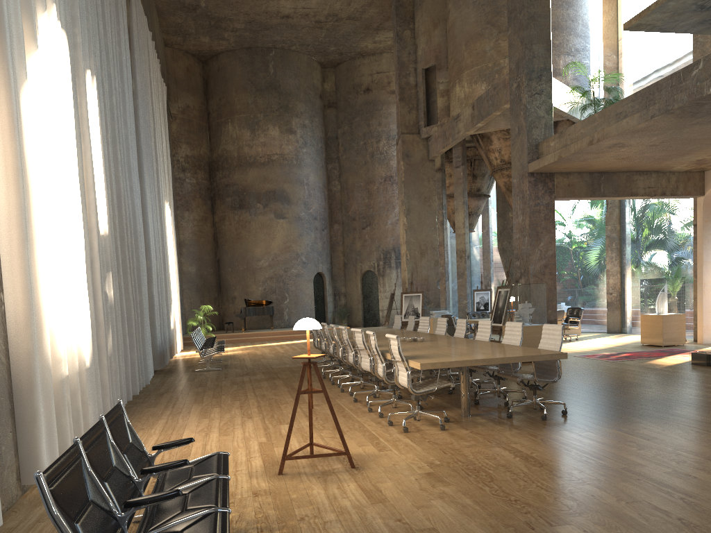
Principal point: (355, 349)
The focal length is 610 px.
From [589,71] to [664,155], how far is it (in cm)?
567

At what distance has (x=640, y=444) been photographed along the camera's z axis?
5.46 meters

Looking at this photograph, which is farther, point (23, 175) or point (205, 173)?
point (205, 173)

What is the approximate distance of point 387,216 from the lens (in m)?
26.0

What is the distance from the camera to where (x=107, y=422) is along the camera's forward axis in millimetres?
3531

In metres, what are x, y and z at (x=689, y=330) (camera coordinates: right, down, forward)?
(18.76, -1.07, 34.32)

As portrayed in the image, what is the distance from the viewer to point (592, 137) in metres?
10.4

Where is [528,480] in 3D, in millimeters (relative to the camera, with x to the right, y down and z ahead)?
(1298, 990, 4589)

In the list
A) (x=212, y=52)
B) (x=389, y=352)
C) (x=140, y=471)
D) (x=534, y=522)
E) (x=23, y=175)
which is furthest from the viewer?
(x=212, y=52)

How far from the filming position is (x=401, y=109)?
755 inches

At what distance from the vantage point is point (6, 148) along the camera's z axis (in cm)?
465

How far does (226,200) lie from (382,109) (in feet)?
24.9

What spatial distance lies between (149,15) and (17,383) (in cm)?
1728

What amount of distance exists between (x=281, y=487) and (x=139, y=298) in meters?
7.10

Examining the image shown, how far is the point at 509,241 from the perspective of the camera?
20059mm

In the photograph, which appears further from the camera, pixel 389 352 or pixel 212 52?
pixel 212 52

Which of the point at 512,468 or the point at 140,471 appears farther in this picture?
the point at 512,468

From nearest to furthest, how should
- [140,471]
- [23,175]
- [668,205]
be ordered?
[140,471] < [23,175] < [668,205]

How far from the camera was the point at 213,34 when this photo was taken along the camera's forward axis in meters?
22.9

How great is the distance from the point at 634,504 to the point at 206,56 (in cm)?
2588

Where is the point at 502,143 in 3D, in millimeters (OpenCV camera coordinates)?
(4047, -5671, 16817)

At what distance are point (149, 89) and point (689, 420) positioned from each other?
14.3 m

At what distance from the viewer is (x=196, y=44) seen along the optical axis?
23.7m
